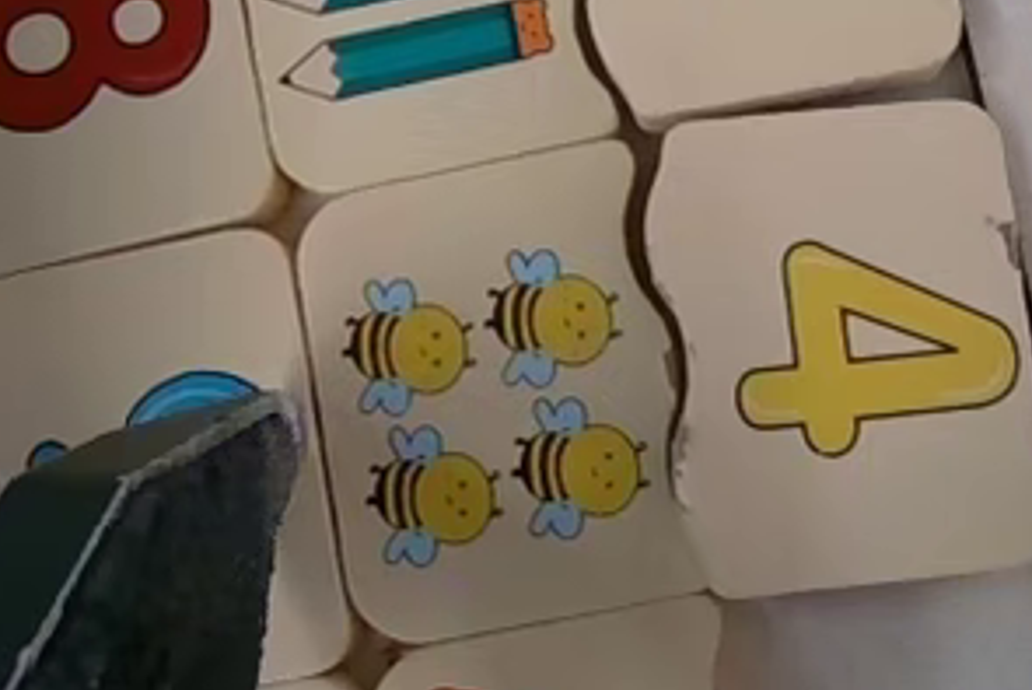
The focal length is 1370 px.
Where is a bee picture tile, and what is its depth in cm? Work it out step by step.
Pixel: (477, 313)
Opposite edges: (459, 174), (534, 623)
Size in pixels = sqrt((534 - 459)**2 + (623 - 174)**2) = 455 px
Real size ~ 3.5 cm
Distance = focal length * real size / size in pixels = 1370 * 3.5 / 455 = 10.5 cm
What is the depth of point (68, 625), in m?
0.066
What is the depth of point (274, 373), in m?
0.107
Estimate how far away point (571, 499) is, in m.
0.104
